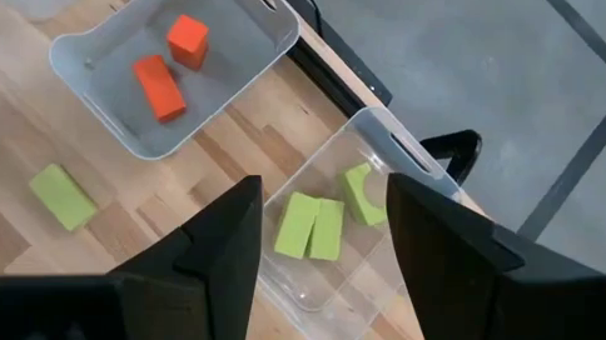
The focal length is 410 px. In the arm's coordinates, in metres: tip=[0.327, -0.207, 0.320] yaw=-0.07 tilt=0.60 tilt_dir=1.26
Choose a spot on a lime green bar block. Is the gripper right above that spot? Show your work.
Lime green bar block: pixel (65, 200)
Going straight down, the gripper lands at: (251, 204)
Error right in the image ≈ -0.181 m
Error up in the image ≈ 0.001 m
Image right, in the arm's axes = (cos(yaw), sin(yaw)) = (cos(-0.07), sin(-0.07)) = (0.998, -0.070)
Image up, in the arm's axes = (-sin(yaw), cos(yaw)) = (0.070, 0.998)
Move = error right × image right + error up × image up = -0.181 × (0.998, -0.070) + 0.001 × (0.070, 0.998) = (-0.181, 0.014) m
New position = tip + move = (0.327, -0.207) + (-0.181, 0.014) = (0.146, -0.193) m
Distance to move = √((-0.181)² + 0.014²) = 0.182 m
Lined up (within 0.02 m)? 0.182 ≥ 0.02, so no
